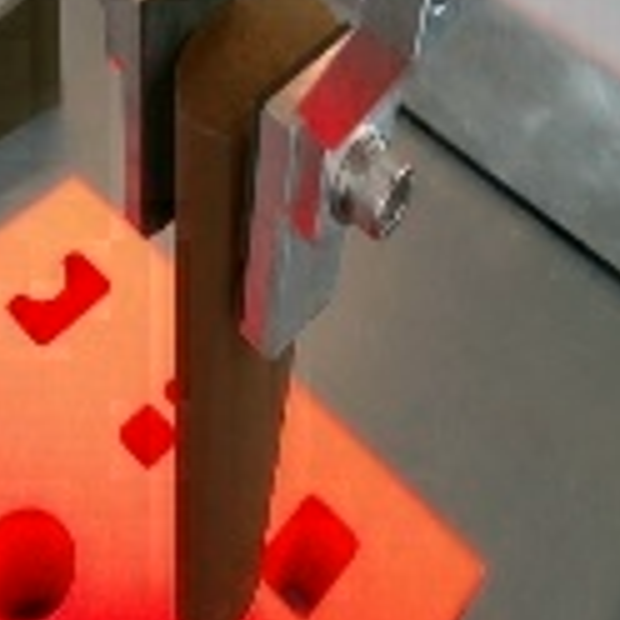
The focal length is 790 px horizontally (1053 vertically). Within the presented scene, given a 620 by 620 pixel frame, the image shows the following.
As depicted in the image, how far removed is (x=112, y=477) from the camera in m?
0.28

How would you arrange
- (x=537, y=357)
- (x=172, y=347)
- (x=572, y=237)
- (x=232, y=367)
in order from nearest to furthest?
(x=232, y=367), (x=172, y=347), (x=537, y=357), (x=572, y=237)

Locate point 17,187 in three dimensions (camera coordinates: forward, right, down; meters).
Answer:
(0.436, -0.168, -0.054)

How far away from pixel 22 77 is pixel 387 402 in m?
0.26

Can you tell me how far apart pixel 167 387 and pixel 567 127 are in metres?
0.30

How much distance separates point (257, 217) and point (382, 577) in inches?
7.25

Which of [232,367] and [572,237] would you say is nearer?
[232,367]

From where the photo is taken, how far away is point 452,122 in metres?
0.52

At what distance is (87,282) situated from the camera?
0.35 m

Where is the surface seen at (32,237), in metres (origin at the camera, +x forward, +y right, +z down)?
(0.345, -0.126, -0.025)

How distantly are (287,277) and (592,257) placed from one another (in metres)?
0.40

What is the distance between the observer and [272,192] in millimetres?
119

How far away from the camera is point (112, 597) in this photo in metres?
0.26

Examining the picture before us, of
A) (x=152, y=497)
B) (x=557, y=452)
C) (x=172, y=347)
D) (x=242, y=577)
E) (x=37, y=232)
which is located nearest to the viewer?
(x=242, y=577)

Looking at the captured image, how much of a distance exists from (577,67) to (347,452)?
0.28 meters

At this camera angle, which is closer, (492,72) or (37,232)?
(37,232)

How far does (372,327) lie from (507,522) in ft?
0.34

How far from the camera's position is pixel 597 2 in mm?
71

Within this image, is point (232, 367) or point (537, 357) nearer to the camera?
point (232, 367)

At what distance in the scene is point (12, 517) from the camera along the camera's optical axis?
0.27 metres

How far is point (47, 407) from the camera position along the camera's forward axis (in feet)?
0.97

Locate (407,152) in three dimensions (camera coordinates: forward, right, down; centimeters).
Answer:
(51.7, 5.9, -7.3)

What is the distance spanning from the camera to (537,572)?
36.1cm
